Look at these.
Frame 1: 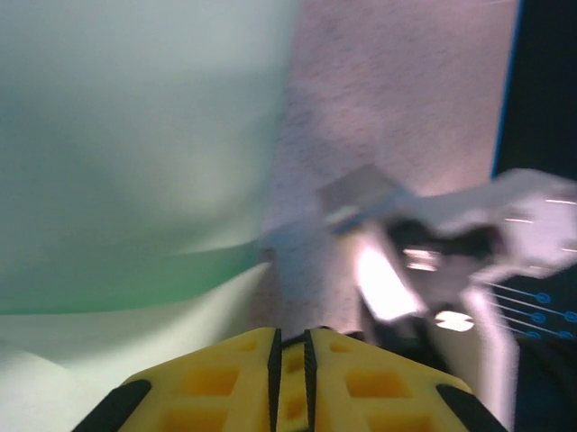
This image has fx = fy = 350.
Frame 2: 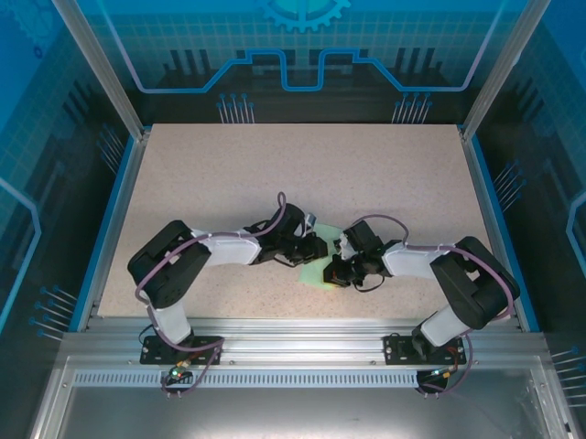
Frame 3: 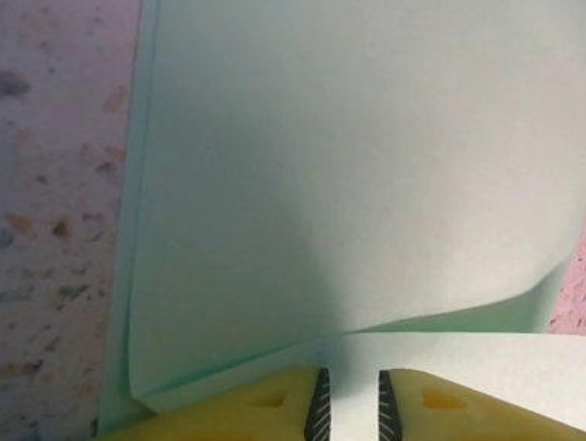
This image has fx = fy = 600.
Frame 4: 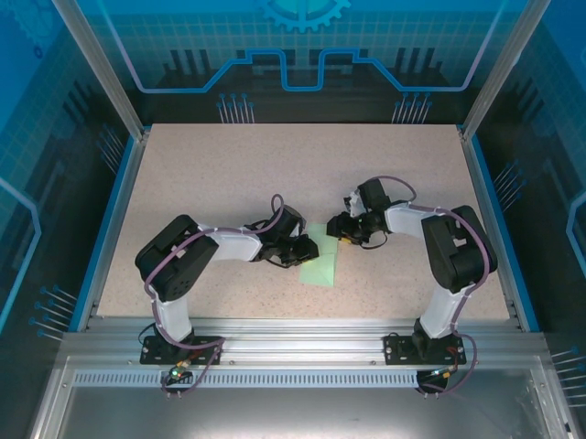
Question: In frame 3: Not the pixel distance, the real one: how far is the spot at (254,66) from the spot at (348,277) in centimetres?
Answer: 3.7cm or so.

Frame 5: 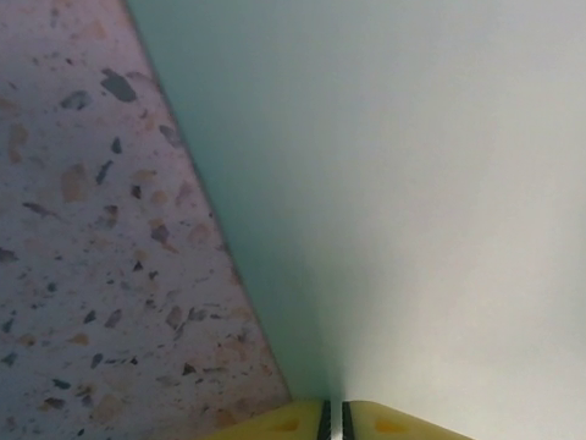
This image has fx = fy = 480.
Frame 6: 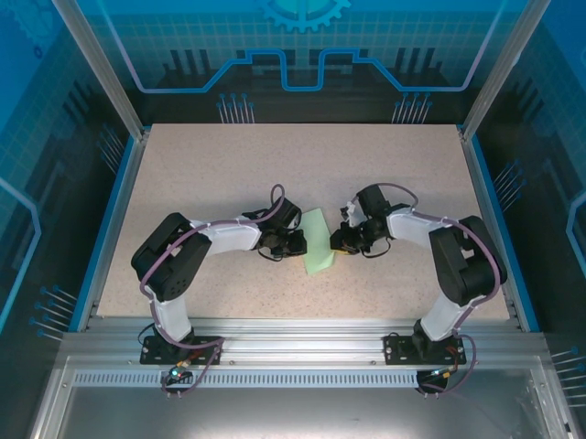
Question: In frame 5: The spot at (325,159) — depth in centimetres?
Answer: Roughly 8.3cm from the viewpoint.

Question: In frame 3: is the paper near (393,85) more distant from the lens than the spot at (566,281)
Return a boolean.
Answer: False

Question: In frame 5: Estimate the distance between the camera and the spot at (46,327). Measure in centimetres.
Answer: Roughly 7.1cm from the viewpoint.

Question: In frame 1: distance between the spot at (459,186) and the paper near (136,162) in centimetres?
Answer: 35.8cm

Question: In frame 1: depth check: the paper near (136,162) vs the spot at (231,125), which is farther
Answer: The farther one is the spot at (231,125).

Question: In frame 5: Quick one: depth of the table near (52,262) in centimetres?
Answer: 7.0cm or so.

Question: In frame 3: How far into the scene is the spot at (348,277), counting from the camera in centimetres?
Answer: Its depth is about 9.2cm.

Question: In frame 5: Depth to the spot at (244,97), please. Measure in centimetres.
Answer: It's roughly 7.6cm from the lens.

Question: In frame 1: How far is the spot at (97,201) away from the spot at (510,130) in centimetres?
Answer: Estimated: 56.7cm.

